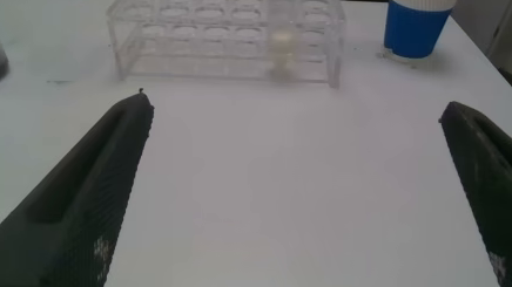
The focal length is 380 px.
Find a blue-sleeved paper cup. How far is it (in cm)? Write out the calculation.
Location: (420, 6)
Edges: (388, 12), (446, 18)
Span in the image = √((446 - 388)² + (18 - 12)²) = 58 px
True span ≈ 6.3 cm
Distance = focal length × true span / span in the image = 380 × 6.3 / 58 = 41.3 cm
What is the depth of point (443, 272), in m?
0.251
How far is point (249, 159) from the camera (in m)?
0.326
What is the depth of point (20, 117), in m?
0.360
